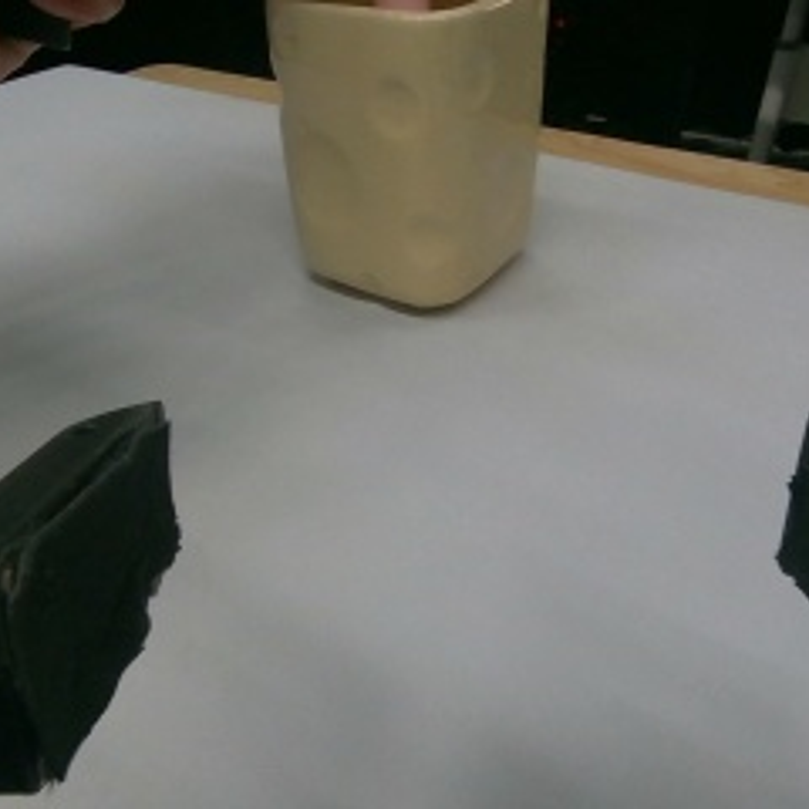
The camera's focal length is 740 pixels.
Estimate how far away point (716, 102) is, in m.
1.595
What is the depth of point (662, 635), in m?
0.180
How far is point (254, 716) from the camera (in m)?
0.168
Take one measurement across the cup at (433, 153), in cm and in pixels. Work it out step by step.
Actual size ≈ 9.7 cm
Opposite edges: (284, 153), (534, 153)
Size in pixels = 534 − 284 = 250 px
